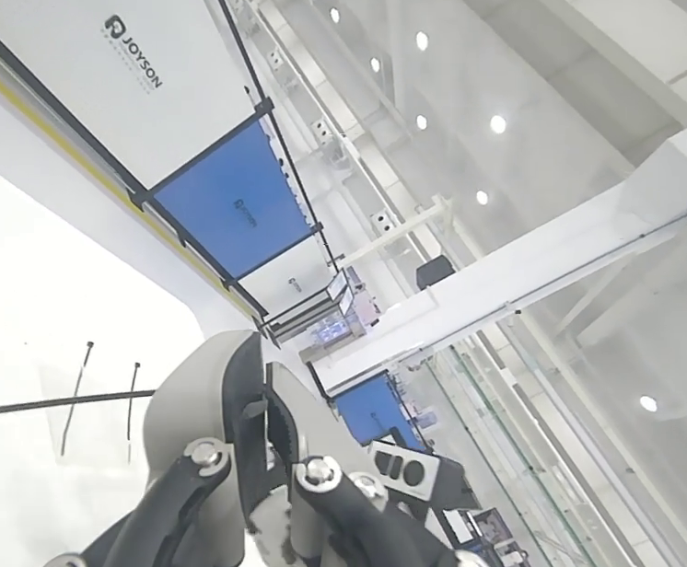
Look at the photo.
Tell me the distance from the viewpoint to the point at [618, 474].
4.14 m or so.
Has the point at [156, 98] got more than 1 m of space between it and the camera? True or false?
True
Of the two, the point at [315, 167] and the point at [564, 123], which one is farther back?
The point at [315, 167] is further.
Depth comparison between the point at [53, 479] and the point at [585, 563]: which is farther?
The point at [585, 563], by depth.
